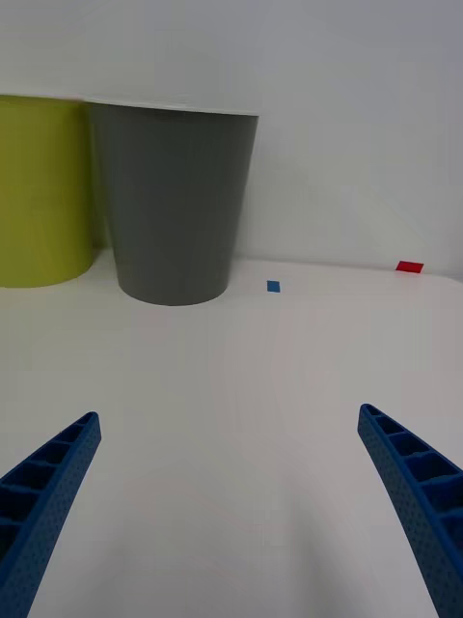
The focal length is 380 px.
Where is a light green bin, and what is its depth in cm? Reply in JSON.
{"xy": [43, 193], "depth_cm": 45.5}
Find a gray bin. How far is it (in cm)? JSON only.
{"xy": [178, 208], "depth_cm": 42.5}
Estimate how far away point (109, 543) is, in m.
0.226
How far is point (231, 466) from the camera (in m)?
0.283
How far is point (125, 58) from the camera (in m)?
0.518
